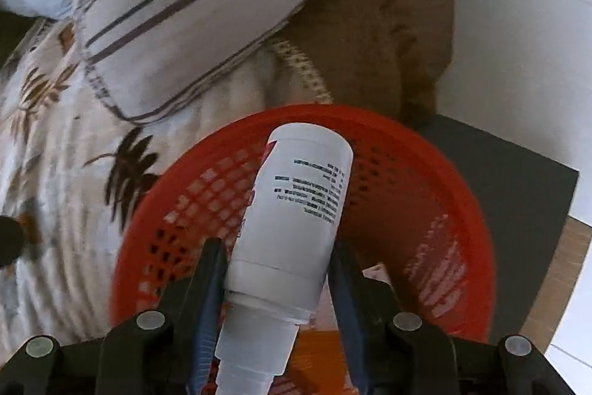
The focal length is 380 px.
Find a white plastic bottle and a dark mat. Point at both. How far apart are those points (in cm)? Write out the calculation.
White plastic bottle: at (297, 217), depth ≈ 10.6 cm
Dark mat: at (521, 192), depth ≈ 31.1 cm
Gap in the image plane ≈ 23.7 cm
Depth gap = 31.1 - 10.6 = 20.5 cm
Distance = √(gap in the image plane² + depth gap²) = √(23.7² + 20.5²) = 31.3 cm
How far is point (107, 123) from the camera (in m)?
0.314
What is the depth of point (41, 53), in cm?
46.2
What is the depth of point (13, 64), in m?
0.537
